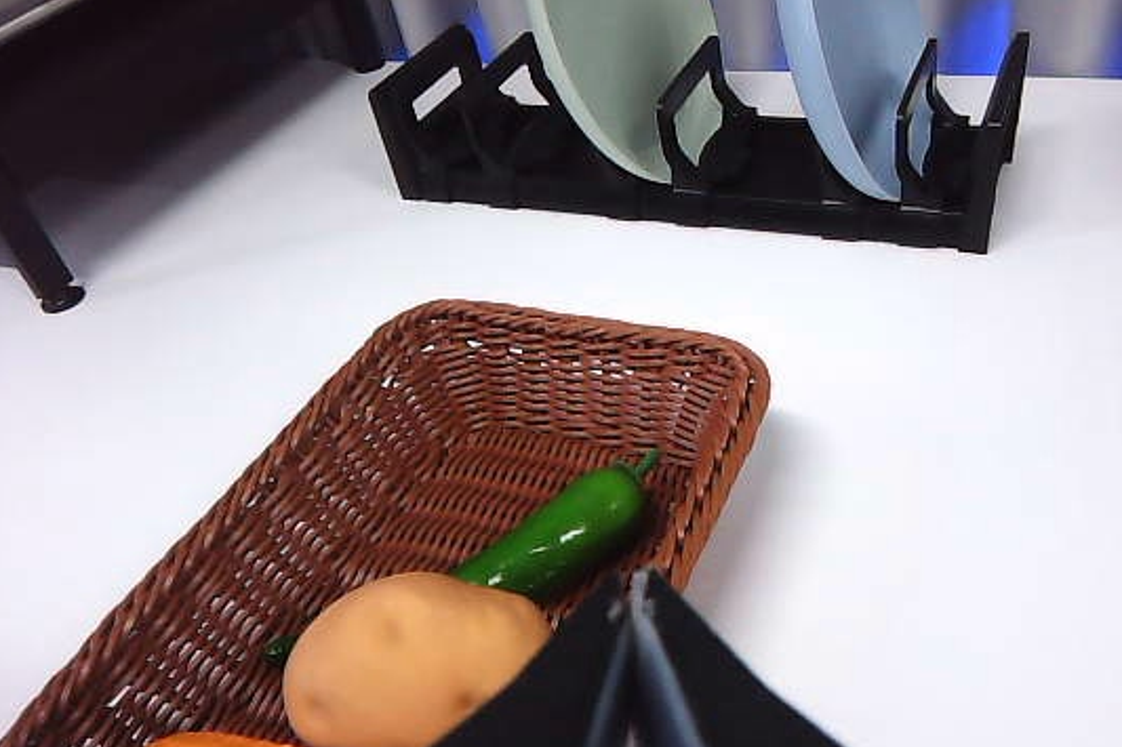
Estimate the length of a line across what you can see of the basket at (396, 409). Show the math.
Real size ≈ 28.9 cm
Edge pixels: (50, 680), (752, 352)
Size in the image = √((752 - 50)² + (680 - 352)²) = 775 px
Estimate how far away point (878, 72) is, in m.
0.597
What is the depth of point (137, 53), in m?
0.678
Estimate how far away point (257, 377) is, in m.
0.560
